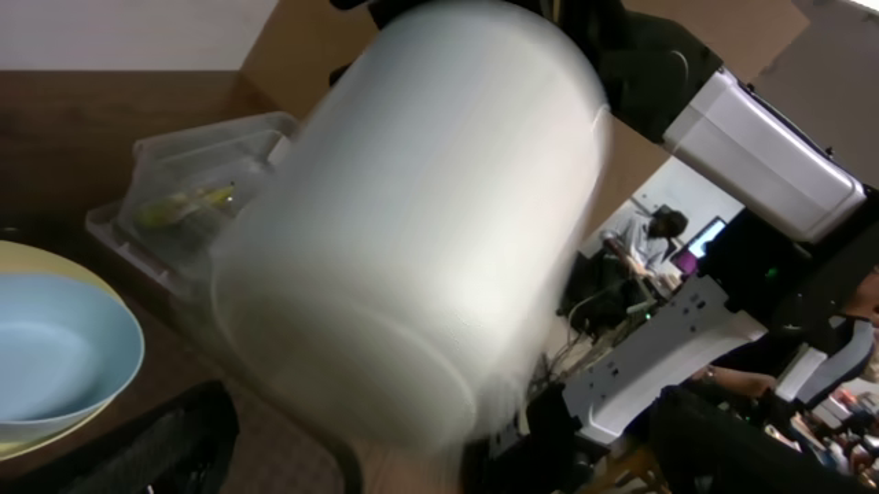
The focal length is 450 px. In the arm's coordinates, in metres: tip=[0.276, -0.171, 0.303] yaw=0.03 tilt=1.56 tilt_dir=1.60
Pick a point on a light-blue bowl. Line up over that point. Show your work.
Light-blue bowl: pixel (72, 336)
Going straight down, the gripper lands at: (438, 405)
Error right in the image ≈ -0.141 m
Error up in the image ≈ 0.206 m
Image right, in the arm's axes = (cos(yaw), sin(yaw)) = (cos(0.03), sin(0.03)) = (1.000, 0.030)
Image up, in the arm's axes = (-sin(yaw), cos(yaw)) = (-0.030, 1.000)
Move = error right * image right + error up * image up = -0.141 * (1.000, 0.030) + 0.206 * (-0.030, 1.000) = (-0.147, 0.202) m
Goal = tip + move = (0.276, -0.171) + (-0.147, 0.202) = (0.129, 0.031) m
Length of the move = sqrt((-0.147)^2 + 0.202^2) = 0.250 m
Already lined up (within 0.02 m)? 0.250 >= 0.02, so no
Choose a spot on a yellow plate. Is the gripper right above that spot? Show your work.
Yellow plate: pixel (22, 260)
Going straight down, the gripper lands at: (438, 405)
Error right in the image ≈ -0.209 m
Error up in the image ≈ 0.240 m
Image right, in the arm's axes = (cos(yaw), sin(yaw)) = (cos(0.03), sin(0.03)) = (1.000, 0.030)
Image up, in the arm's axes = (-sin(yaw), cos(yaw)) = (-0.030, 1.000)
Move = error right * image right + error up * image up = -0.209 * (1.000, 0.030) + 0.240 * (-0.030, 1.000) = (-0.216, 0.234) m
Goal = tip + move = (0.276, -0.171) + (-0.216, 0.234) = (0.060, 0.063) m
Length of the move = sqrt((-0.216)^2 + 0.234^2) = 0.318 m
Lined up (within 0.02 m)? 0.318 >= 0.02, so no
